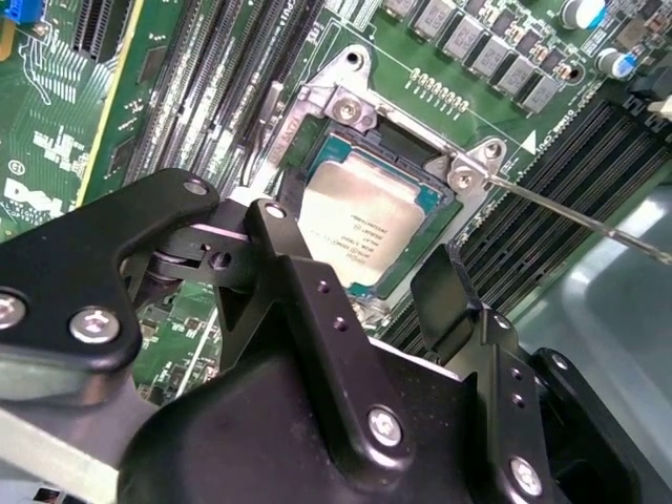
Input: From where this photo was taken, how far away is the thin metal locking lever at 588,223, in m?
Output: Looks like 0.104 m.
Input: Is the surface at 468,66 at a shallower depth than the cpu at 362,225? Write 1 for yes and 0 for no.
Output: 1
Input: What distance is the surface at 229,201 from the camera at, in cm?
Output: Maybe 11.5 cm.
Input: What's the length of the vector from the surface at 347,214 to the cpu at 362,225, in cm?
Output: approx 0.7 cm
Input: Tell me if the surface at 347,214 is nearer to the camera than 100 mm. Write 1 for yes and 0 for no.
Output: 0
